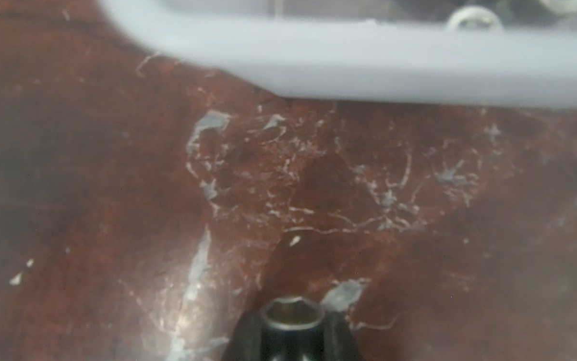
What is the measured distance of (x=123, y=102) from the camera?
101 mm

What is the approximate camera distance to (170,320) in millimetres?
106

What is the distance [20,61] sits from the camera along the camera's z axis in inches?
3.96

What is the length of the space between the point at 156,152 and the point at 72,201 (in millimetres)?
30

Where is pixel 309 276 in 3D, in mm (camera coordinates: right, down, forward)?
(7, 27, 103)

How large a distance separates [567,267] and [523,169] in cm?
3.0

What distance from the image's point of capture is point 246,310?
0.105m

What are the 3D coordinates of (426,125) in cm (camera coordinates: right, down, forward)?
(4.2, -1.6, 9.9)

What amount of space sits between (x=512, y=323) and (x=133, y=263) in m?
0.117

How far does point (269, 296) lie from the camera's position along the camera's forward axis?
10.4 centimetres

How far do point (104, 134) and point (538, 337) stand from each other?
145 millimetres

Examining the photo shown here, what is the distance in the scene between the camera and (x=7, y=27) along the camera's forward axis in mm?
100

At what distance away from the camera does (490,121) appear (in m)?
0.098

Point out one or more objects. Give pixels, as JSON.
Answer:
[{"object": "box", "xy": [334, 68]}]

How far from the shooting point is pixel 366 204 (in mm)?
101
